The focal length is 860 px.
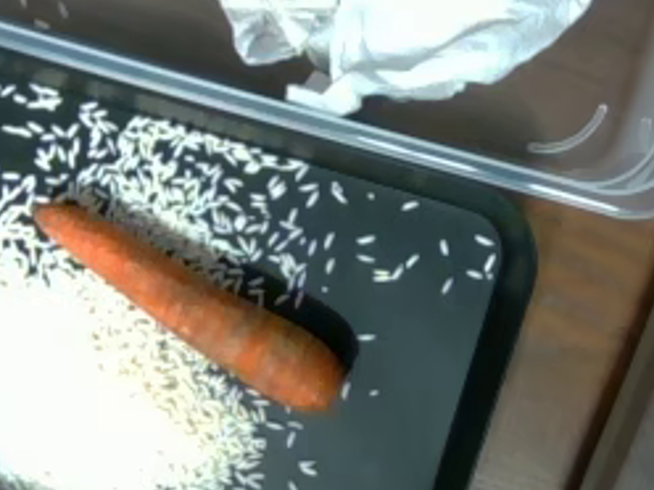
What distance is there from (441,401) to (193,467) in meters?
0.100

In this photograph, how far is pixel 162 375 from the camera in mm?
336

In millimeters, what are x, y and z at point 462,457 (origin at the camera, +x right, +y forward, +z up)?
(50, 305, -77)

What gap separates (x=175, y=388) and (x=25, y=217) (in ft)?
0.290

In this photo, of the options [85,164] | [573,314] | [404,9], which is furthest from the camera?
[85,164]

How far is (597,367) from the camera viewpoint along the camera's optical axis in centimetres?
30.9

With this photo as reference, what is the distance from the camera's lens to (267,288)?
0.327 m

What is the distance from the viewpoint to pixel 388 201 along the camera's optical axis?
31.7 cm

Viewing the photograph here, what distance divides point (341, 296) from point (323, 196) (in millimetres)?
38

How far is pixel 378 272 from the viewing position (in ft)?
1.048

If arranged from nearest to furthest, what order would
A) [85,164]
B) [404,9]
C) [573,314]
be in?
[404,9] < [573,314] < [85,164]

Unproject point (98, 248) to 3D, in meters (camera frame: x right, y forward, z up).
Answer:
(-0.082, 0.319, -0.002)

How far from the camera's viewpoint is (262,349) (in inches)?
11.87

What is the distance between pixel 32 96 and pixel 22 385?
113 mm

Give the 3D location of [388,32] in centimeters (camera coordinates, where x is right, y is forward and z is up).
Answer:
(2.1, 28.7, 7.0)

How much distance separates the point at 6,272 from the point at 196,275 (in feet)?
0.270

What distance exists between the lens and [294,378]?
30.1 cm

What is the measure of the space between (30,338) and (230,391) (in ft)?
0.271

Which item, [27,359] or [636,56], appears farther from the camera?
[27,359]

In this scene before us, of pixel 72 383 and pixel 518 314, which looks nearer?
pixel 518 314

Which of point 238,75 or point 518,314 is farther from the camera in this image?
point 238,75

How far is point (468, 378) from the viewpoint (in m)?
0.314

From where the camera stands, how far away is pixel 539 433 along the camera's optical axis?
315 mm
